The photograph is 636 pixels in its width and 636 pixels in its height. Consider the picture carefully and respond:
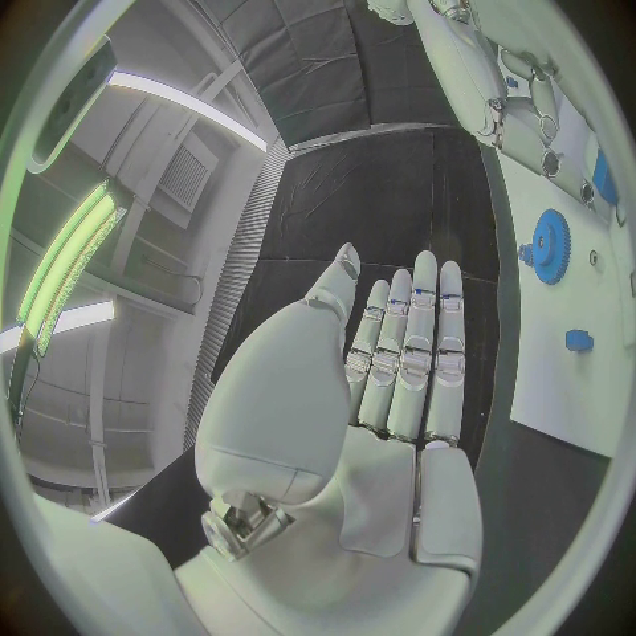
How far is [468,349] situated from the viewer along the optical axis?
1.548 feet

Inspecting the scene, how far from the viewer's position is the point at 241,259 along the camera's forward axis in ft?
4.12

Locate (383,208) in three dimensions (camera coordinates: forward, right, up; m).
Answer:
(0.754, 0.295, 0.425)

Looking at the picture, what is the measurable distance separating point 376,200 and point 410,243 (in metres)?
0.26

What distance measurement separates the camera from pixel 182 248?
141.6cm

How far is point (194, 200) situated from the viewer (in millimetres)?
1422

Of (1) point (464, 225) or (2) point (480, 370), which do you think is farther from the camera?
(1) point (464, 225)

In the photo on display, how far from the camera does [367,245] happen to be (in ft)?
2.50

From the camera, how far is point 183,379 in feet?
4.17

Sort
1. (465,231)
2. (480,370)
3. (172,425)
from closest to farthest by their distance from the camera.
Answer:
(480,370)
(465,231)
(172,425)

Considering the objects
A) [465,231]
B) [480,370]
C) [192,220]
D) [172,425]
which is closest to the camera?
[480,370]

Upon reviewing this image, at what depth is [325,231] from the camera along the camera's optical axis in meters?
0.90

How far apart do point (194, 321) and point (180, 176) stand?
3.825 ft

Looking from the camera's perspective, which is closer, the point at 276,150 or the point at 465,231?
the point at 465,231

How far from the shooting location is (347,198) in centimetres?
87.0

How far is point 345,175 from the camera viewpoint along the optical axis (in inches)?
35.98

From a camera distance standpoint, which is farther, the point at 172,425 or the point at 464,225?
the point at 172,425

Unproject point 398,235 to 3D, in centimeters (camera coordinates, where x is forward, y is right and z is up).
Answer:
(69.6, 33.1, 29.7)

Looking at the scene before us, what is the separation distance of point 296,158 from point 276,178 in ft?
0.69

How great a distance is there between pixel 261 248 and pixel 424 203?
0.99 metres

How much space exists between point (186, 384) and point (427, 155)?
6.954 feet

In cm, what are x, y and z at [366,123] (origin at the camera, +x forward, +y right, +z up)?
(90.6, 30.5, 106.1)

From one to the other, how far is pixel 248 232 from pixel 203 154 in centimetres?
110.3
